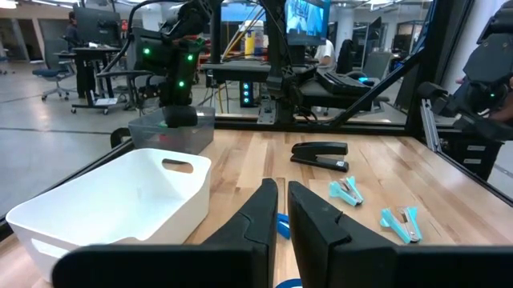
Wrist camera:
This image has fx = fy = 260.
Query: in my own camera frame should I move up or down so I'm pointing straight at the smooth white plastic bin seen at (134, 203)
Use a full sentence.
Result: To aim directly at the smooth white plastic bin, the end effector must shift, in its own camera frame, down.
Query: How far past the fingertips, in the pointing direction, is the smooth white plastic bin (inches)? Use a full sentence.
Result: Only counting the approach direction, the smooth white plastic bin is forward of the fingertip plane by 9.3 in.
Query: Need the left-right offset of the smooth white plastic bin wrt the fingertips. In inches, please. Use a full sentence.
Result: The arm's lateral step to align the jaws with the smooth white plastic bin is 7.8 in to the left.
Query: How far does the hand have to reach forward to get level with the teal staple remover seen at (342, 187) (inches)? Use a full sentence.
Result: The forward offset of the teal staple remover seen at (342, 187) from the gripper's fingertips along the approach axis is 12.4 in.
Query: Would a move to the left bring the gripper in line with the teal staple remover seen at (342, 187)?
Result: no
